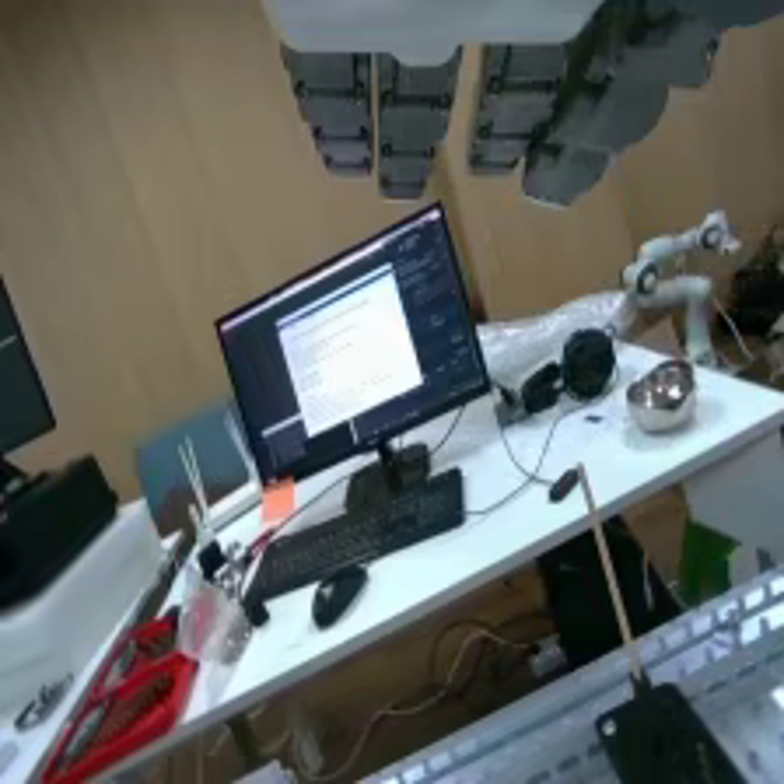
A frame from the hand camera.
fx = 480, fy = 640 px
the monitor at pixel x=376, y=341 overall length ... 528 mm
the monitor at pixel x=376, y=341 depth from viewpoint ... 1055 mm
